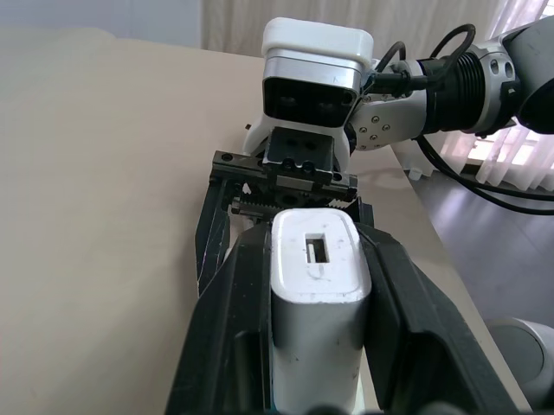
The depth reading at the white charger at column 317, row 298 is 7.2 cm.
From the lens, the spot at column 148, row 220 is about 22.6 cm away.
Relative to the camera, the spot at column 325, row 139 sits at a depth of 17.9 cm.
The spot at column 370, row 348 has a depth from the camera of 7.5 cm.
